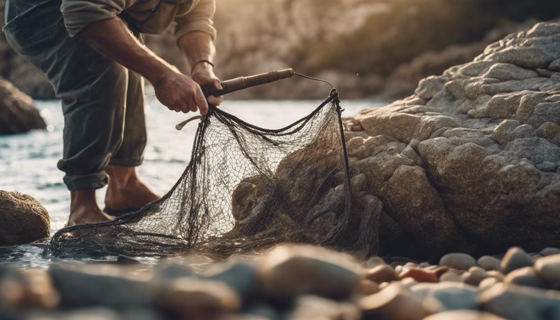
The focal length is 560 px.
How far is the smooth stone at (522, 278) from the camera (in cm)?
222.7
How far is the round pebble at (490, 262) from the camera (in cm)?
285.7
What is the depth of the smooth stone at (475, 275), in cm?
257.6
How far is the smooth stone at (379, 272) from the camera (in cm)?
261.9
